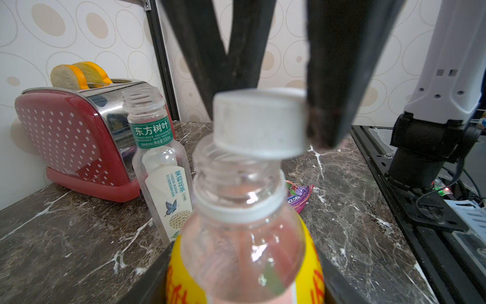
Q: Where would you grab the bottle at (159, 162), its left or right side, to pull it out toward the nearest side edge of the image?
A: Left.
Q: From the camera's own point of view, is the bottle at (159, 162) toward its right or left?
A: Left.
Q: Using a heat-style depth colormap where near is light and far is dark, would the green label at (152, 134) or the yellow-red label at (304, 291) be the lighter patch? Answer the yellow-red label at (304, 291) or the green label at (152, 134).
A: The yellow-red label.
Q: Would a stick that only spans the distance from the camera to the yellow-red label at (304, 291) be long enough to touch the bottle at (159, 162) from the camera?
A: No.
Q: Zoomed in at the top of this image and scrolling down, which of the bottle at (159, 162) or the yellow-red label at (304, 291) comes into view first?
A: The bottle.
